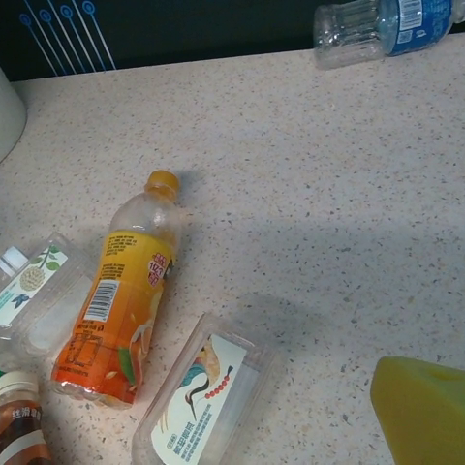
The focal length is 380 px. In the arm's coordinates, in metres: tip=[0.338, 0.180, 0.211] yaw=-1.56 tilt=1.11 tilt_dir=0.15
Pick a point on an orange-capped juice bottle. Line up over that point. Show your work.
Orange-capped juice bottle: pixel (119, 300)
Going straight down, the gripper lands at: (263, 459)
Offset right in the picture: about -0.084 m
Offset up in the picture: about 0.097 m
Picture right, in the arm's axes = (cos(yaw), sin(yaw)) = (cos(-1.56), sin(-1.56)) = (0.011, -1.000)
Picture up, in the arm's axes = (-sin(yaw), cos(yaw)) = (1.000, 0.011)
Move = offset right * picture right + offset up * picture up = -0.084 * (0.011, -1.000) + 0.097 * (1.000, 0.011) = (0.096, 0.085) m
Target = tip + move = (0.338, 0.180) + (0.096, 0.085) = (0.434, 0.265) m
Distance to move = sqrt(0.096^2 + 0.085^2) = 0.128 m
Lined up to begin with (within 0.02 m)? 0.128 >= 0.02, so no
